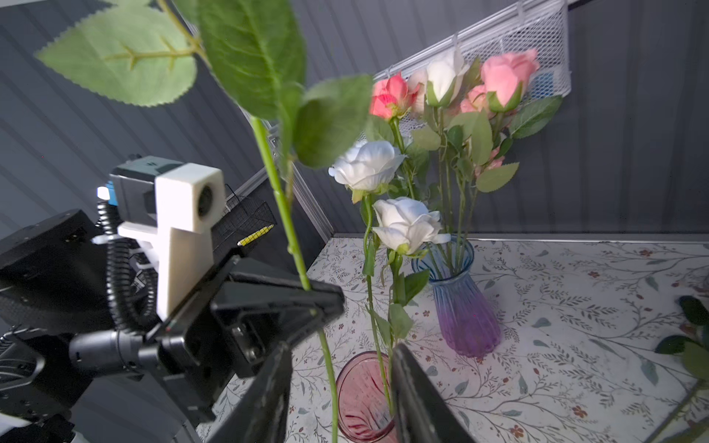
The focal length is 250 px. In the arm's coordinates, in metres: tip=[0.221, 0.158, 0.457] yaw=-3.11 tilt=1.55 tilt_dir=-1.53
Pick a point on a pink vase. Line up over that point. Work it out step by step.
Pink vase: at (360, 395)
Going straight down, the gripper lands: below the image
Gap right in the image ≈ -0.102 m
Gap up in the image ≈ 0.137 m
Image right, in the arm's axes = (cos(yaw), sin(yaw)) = (cos(-3.11), sin(-3.11)) = (-1.000, -0.032)
Image up, in the arm's axes = (-sin(yaw), cos(yaw)) = (0.032, -1.000)
Move = gap right × image right + gap up × image up = -0.102 × (-1.000, -0.032) + 0.137 × (0.032, -1.000) = (0.106, -0.134) m
Target = tip + move = (0.221, 0.158) + (0.106, -0.134) = (0.327, 0.024) m
Length of the move = √(0.106² + (-0.134)²) = 0.171 m
Lined up before the move (within 0.02 m)? 0.171 ≥ 0.02, so no
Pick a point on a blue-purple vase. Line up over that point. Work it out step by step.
Blue-purple vase: at (460, 306)
Going straight down, the gripper lands: below the image
Gap right in the image ≈ 0.077 m
Gap up in the image ≈ 0.242 m
Image right, in the arm's axes = (cos(yaw), sin(yaw)) = (cos(-3.11), sin(-3.11)) = (-1.000, -0.032)
Image up, in the arm's axes = (-sin(yaw), cos(yaw)) = (0.032, -1.000)
Move = gap right × image right + gap up × image up = 0.077 × (-1.000, -0.032) + 0.242 × (0.032, -1.000) = (-0.069, -0.244) m
Target = tip + move = (0.221, 0.158) + (-0.069, -0.244) = (0.152, -0.086) m
Length of the move = √((-0.069)² + (-0.244)²) = 0.254 m
Lined up before the move (within 0.02 m)? 0.254 ≥ 0.02, so no
